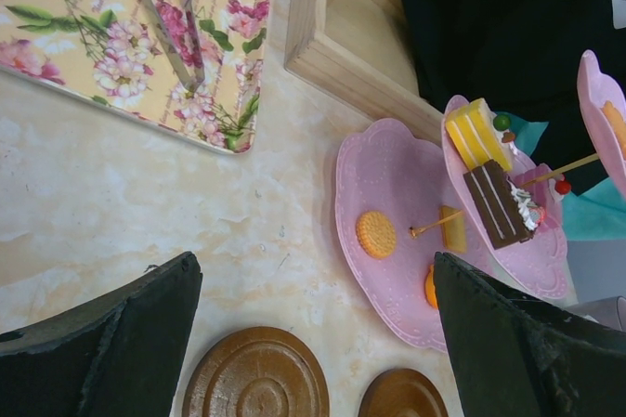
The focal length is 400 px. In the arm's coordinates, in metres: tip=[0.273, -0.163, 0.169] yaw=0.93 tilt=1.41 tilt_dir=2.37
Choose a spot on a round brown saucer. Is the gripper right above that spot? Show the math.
Round brown saucer: at (255, 391)
Spot straight below the gripper: (169, 331)
Error right in the picture ≈ 0.064 m
Error up in the picture ≈ -0.034 m
Picture right, in the arm's axes = (cos(yaw), sin(yaw)) = (cos(0.93), sin(0.93)) = (0.598, 0.802)
Picture up, in the arm's axes = (-sin(yaw), cos(yaw)) = (-0.802, 0.598)
Move = error right · picture right + error up · picture up = 0.064 · (0.598, 0.802) + (-0.034) · (-0.802, 0.598) = (0.066, 0.031) m
Goal = tip + move = (0.273, -0.163) + (0.066, 0.031) = (0.339, -0.132) m
Length of the move = √(0.066² + 0.031²) = 0.073 m
Lined up (within 0.02 m)? 0.073 ≥ 0.02, so no
